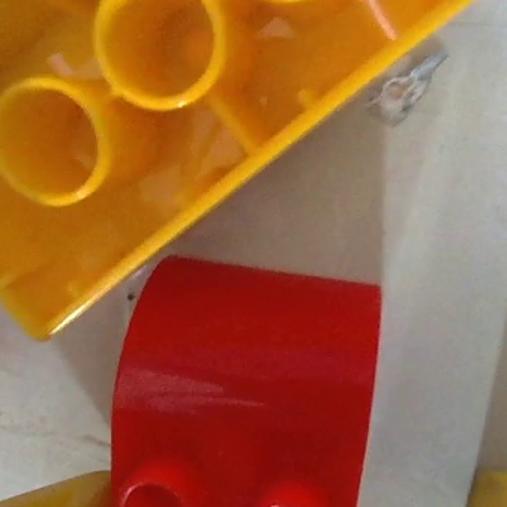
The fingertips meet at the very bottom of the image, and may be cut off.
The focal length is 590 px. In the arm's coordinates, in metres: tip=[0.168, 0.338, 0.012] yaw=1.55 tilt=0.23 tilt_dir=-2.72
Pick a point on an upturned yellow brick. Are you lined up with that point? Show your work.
Upturned yellow brick: at (183, 81)
Spot straight below the gripper: (305, 500)
Offset right in the picture ≈ -0.011 m
Offset up in the picture ≈ 0.062 m
Picture right, in the arm's axes = (cos(yaw), sin(yaw)) = (cos(1.55), sin(1.55)) = (0.021, 1.000)
Picture up, in the arm's axes = (-sin(yaw), cos(yaw)) = (-1.000, 0.021)
Move = offset right × picture right + offset up × picture up = -0.011 × (0.021, 1.000) + 0.062 × (-1.000, 0.021) = (-0.062, -0.010) m
Goal = tip + move = (0.168, 0.338) + (-0.062, -0.010) = (0.106, 0.328) m
Distance to move = √((-0.062)² + (-0.010)²) = 0.063 m
Lined up (within 0.02 m)? 0.063 ≥ 0.02, so no
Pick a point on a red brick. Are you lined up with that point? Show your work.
Red brick: at (246, 441)
Spot straight below the gripper: (305, 500)
Offset right in the picture ≈ -0.005 m
Offset up in the picture ≈ 0.020 m
Picture right, in the arm's axes = (cos(yaw), sin(yaw)) = (cos(1.55), sin(1.55)) = (0.021, 1.000)
Picture up, in the arm's axes = (-sin(yaw), cos(yaw)) = (-1.000, 0.021)
Move = offset right × picture right + offset up × picture up = -0.005 × (0.021, 1.000) + 0.020 × (-1.000, 0.021) = (-0.020, -0.005) m
Goal = tip + move = (0.168, 0.338) + (-0.020, -0.005) = (0.148, 0.333) m
Distance to move = √((-0.020)² + (-0.005)²) = 0.021 m
Lined up (within 0.02 m)? 0.021 ≥ 0.02, so no
